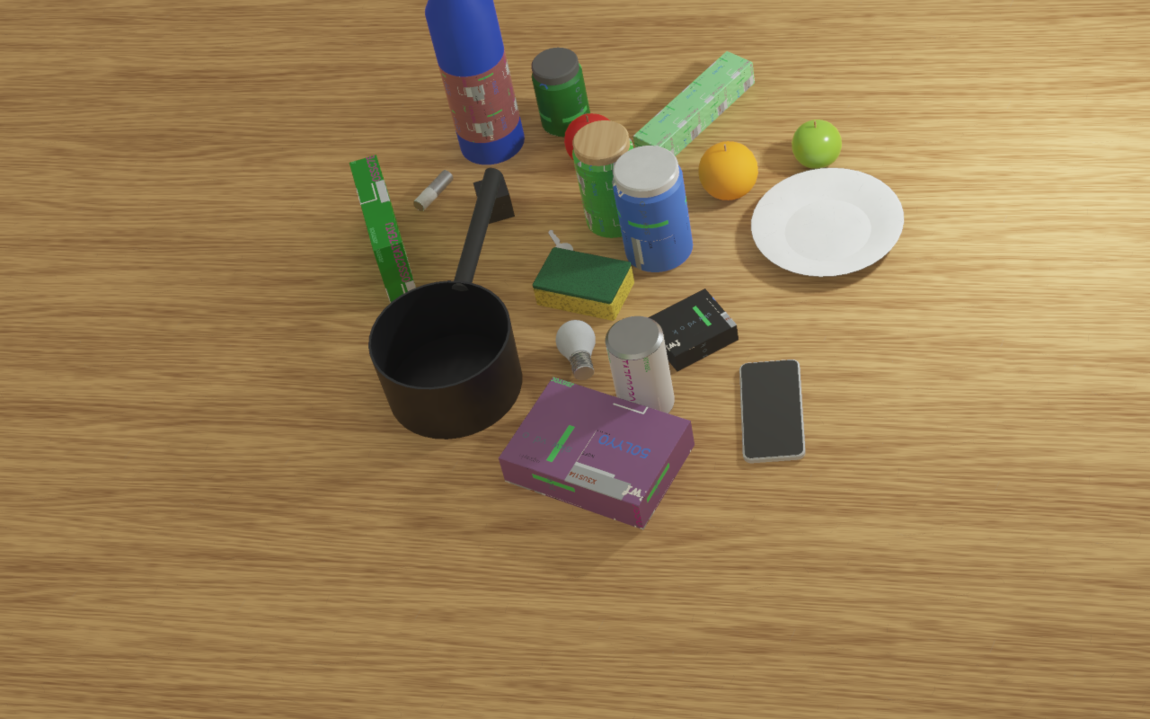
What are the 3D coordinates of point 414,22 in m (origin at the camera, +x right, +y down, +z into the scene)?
(-0.232, -0.487, 2.838)

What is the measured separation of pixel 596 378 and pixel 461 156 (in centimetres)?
45.4

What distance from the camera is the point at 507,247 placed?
250.7 cm

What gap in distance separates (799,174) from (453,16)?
47.8 centimetres

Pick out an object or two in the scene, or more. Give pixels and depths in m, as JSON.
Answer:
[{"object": "plate", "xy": [827, 222], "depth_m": 2.445}]

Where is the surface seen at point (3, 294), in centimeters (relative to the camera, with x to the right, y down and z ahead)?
(-75.6, -8.6, 259.3)

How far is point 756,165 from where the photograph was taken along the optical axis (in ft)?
8.12

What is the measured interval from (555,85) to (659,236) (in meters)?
0.30

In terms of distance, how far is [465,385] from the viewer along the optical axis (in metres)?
2.25

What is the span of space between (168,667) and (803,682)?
69.7cm

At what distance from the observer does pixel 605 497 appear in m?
2.17

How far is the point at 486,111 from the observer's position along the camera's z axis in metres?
2.55

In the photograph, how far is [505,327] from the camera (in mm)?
2347

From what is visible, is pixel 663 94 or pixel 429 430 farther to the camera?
pixel 663 94

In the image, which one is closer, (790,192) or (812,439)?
(812,439)

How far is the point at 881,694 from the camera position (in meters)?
2.00

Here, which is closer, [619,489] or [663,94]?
[619,489]

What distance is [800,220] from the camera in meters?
2.45
